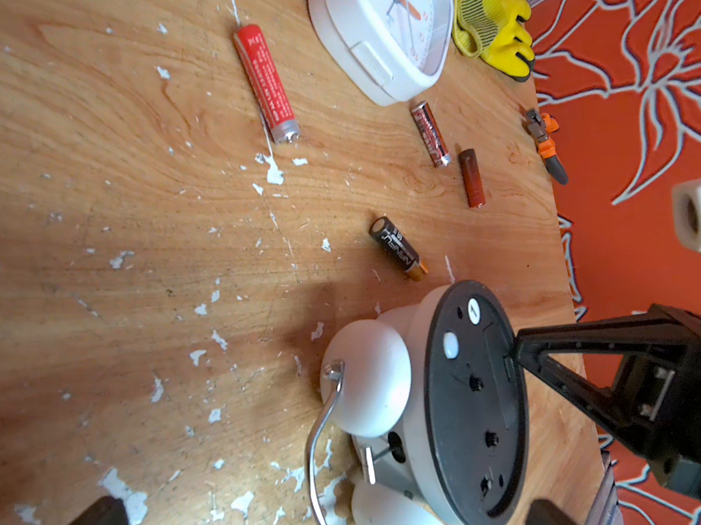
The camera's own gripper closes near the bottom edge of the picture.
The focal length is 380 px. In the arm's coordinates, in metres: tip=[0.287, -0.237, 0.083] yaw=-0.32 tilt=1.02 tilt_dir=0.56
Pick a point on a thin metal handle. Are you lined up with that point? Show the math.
Thin metal handle: at (335, 370)
Where the gripper would land, going straight down: (205, 483)
Gap right in the picture ≈ 0.036 m
Gap up in the picture ≈ 0.039 m
Picture right, in the arm's axes = (cos(yaw), sin(yaw)) = (cos(-0.32), sin(-0.32)) = (0.949, -0.315)
Picture up, in the arm's axes = (-sin(yaw), cos(yaw)) = (0.315, 0.949)
Move = gap right · picture right + gap up · picture up = 0.036 · (0.949, -0.315) + 0.039 · (0.315, 0.949) = (0.046, 0.026) m
New position = tip + move = (0.287, -0.237) + (0.046, 0.026) = (0.333, -0.211) m
Length of the move = √(0.046² + 0.026²) = 0.053 m
Lined up (within 0.02 m)? 0.053 ≥ 0.02, so no
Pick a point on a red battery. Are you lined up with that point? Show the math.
Red battery: at (248, 40)
Where the gripper would land, going straight down: (205, 483)
Gap right in the picture ≈ -0.003 m
Gap up in the picture ≈ 0.177 m
Picture right, in the arm's axes = (cos(yaw), sin(yaw)) = (cos(-0.32), sin(-0.32)) = (0.949, -0.315)
Picture up, in the arm's axes = (-sin(yaw), cos(yaw)) = (0.315, 0.949)
Move = gap right · picture right + gap up · picture up = -0.003 · (0.949, -0.315) + 0.177 · (0.315, 0.949) = (0.053, 0.169) m
New position = tip + move = (0.287, -0.237) + (0.053, 0.169) = (0.340, -0.068) m
Length of the move = √(0.053² + 0.169²) = 0.177 m
Lined up (within 0.02 m)? 0.177 ≥ 0.02, so no
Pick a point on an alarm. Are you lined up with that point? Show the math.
Alarm: at (383, 21)
Where the gripper would land, going straight down: (205, 483)
Gap right in the picture ≈ 0.064 m
Gap up in the picture ≈ 0.220 m
Picture right, in the arm's axes = (cos(yaw), sin(yaw)) = (cos(-0.32), sin(-0.32)) = (0.949, -0.315)
Picture up, in the arm's axes = (-sin(yaw), cos(yaw)) = (0.315, 0.949)
Move = gap right · picture right + gap up · picture up = 0.064 · (0.949, -0.315) + 0.220 · (0.315, 0.949) = (0.130, 0.189) m
New position = tip + move = (0.287, -0.237) + (0.130, 0.189) = (0.417, -0.048) m
Length of the move = √(0.130² + 0.189²) = 0.229 m
Lined up (within 0.02 m)? 0.229 ≥ 0.02, so no
